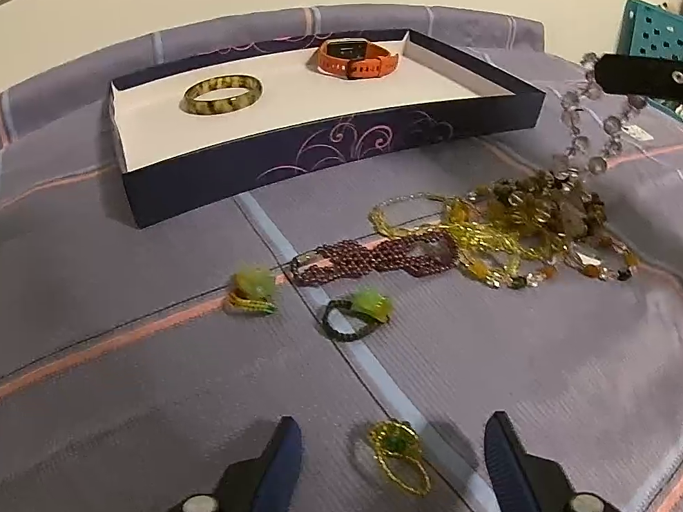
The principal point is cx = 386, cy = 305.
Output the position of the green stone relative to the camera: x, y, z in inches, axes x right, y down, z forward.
(0.1, 1.7, 5.0)
